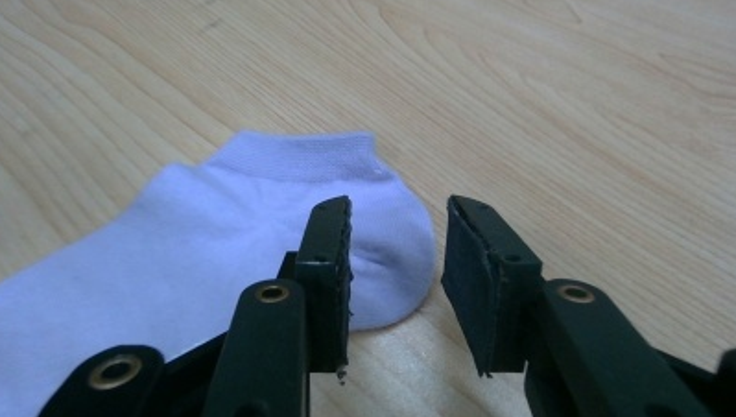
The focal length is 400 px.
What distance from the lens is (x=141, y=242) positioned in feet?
0.456

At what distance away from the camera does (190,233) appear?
140mm

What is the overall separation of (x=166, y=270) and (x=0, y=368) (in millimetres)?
50

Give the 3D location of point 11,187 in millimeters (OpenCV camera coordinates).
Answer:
(-144, -9, 160)

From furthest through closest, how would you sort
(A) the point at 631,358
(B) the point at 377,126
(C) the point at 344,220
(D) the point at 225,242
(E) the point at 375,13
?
1. (E) the point at 375,13
2. (B) the point at 377,126
3. (D) the point at 225,242
4. (C) the point at 344,220
5. (A) the point at 631,358

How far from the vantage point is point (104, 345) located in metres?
0.120

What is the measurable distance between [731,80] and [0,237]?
294 millimetres

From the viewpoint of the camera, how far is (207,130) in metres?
0.170

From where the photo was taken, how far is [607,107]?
0.530 feet

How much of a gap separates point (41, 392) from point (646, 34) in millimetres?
266

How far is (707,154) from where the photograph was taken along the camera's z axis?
5.78 inches

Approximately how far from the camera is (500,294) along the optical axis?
0.073 metres

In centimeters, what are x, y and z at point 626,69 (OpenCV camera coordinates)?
(11.2, -6.0, 17.3)

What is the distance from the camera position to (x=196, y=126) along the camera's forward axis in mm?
171

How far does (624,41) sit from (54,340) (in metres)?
0.250

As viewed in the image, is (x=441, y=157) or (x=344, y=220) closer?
(x=344, y=220)

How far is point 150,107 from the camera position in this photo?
17.9cm

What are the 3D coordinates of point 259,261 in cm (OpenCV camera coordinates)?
(-3.4, 1.6, 12.5)

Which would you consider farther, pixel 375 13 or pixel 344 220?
pixel 375 13

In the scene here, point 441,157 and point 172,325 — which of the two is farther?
point 441,157

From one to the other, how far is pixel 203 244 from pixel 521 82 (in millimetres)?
144

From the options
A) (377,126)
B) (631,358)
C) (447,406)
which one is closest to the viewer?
(631,358)

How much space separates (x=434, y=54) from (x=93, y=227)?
159mm
